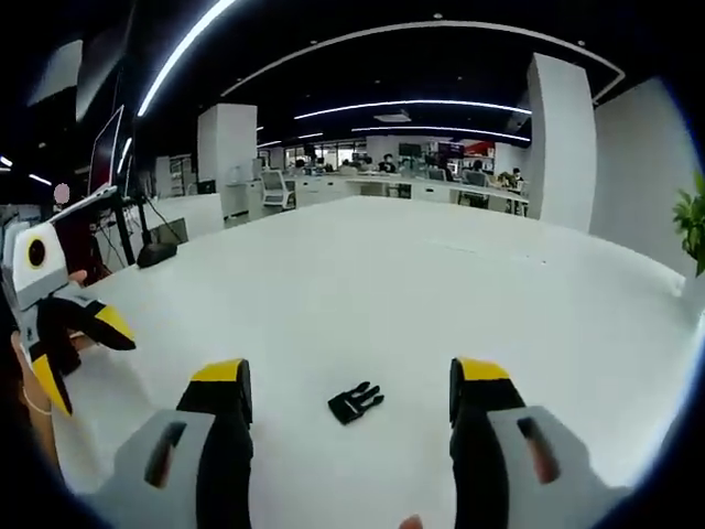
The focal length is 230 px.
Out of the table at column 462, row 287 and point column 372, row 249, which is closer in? The table at column 462, row 287 is nearer the lens.
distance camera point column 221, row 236 Somewhere near 46.7 centimeters.
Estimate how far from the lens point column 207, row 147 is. Looks like 367.0 centimeters.
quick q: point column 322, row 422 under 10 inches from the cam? Yes.
